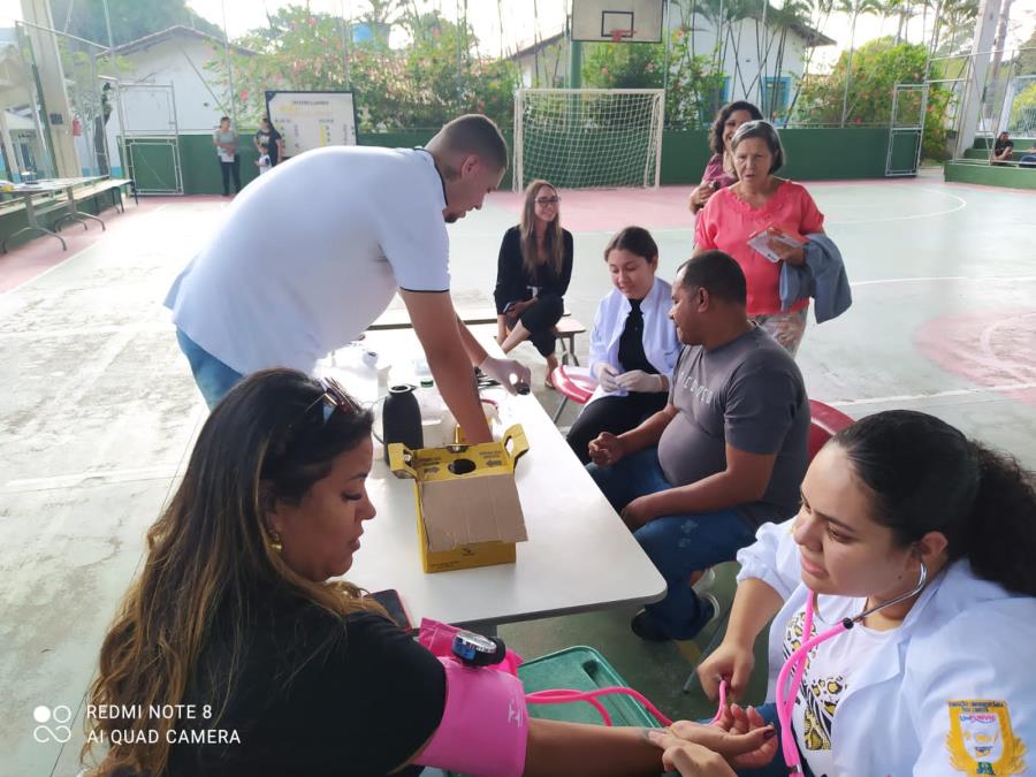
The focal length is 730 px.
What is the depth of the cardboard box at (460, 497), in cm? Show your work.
Endpoints: (456, 428), (456, 570)
Physical span ≈ 29.8 cm
Apparent span = 570 − 428 = 142 px
Distance = focal length × physical span ÷ apparent span = 730 × 29.8 ÷ 142 = 153.2 cm
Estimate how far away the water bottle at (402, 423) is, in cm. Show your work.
Endpoints: (401, 384), (409, 449)
Physical span ≈ 17.9 cm
Apparent span = √((409 − 401)² + (449 − 384)²) = 65 px
Distance = focal length × physical span ÷ apparent span = 730 × 17.9 ÷ 65 = 201.0 cm
